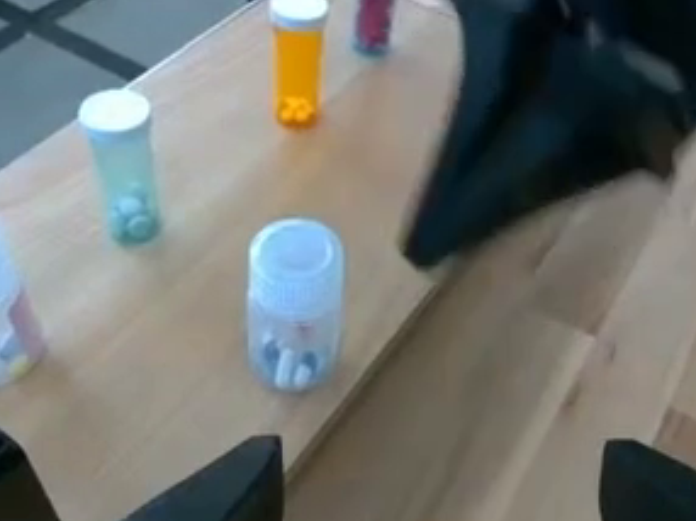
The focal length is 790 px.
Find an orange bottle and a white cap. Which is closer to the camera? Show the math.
Orange bottle: at (300, 8), depth ≈ 35.8 cm
White cap: at (295, 249), depth ≈ 26.4 cm
Compare the depths: 26.4 < 35.8
Answer: white cap
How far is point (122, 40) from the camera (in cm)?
203.0
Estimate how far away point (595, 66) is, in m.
0.20
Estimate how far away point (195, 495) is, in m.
0.09
